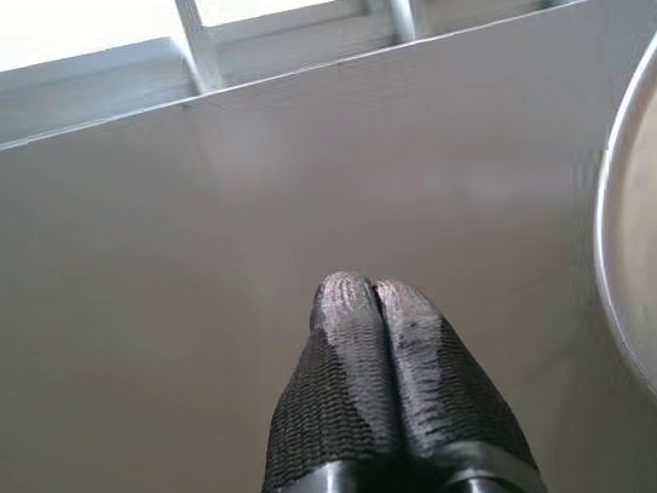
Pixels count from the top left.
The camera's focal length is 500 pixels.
Looking through the camera, the surface at (318, 328) is about 7cm away.
Seen from the camera, of the surface at (349, 183) and the surface at (30, 288) the further one is the surface at (349, 183).
The camera is separated from the surface at (13, 99) by 34cm.
